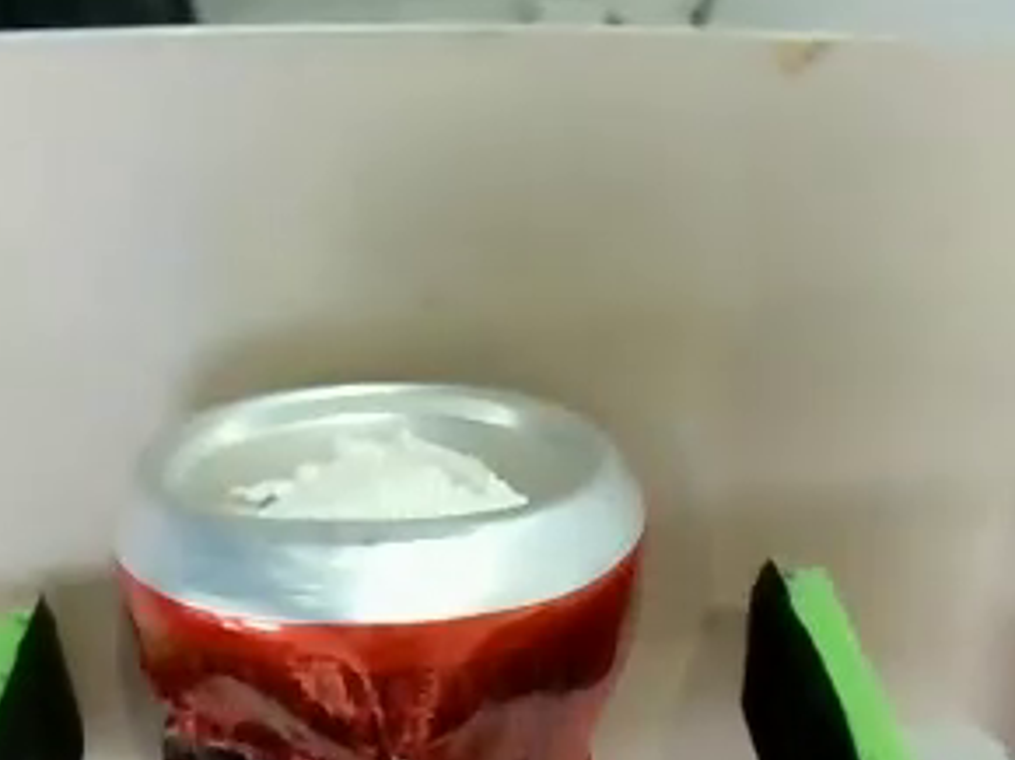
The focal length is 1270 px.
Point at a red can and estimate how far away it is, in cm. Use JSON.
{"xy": [376, 576], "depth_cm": 11.1}
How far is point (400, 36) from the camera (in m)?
0.131
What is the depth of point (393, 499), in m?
0.119
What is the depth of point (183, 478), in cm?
12.5
